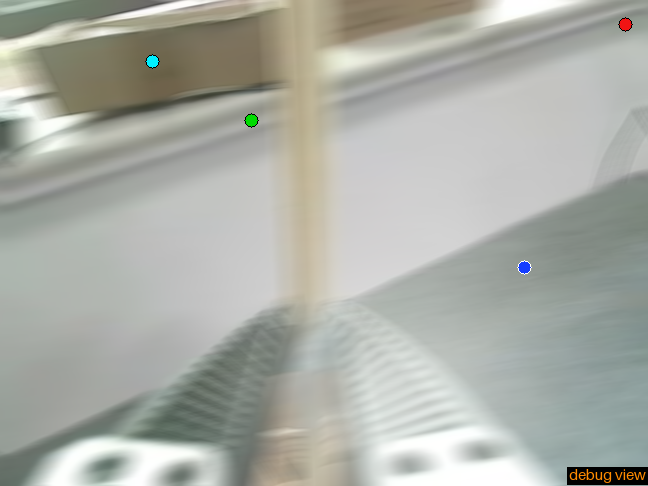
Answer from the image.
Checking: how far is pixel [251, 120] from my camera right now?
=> 14.4 inches
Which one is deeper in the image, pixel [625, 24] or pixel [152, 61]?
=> pixel [625, 24]
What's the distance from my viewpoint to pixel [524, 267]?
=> 20.6 inches
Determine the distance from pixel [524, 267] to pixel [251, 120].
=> 13.8 inches
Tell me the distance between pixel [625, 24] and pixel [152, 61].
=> 20.2 inches
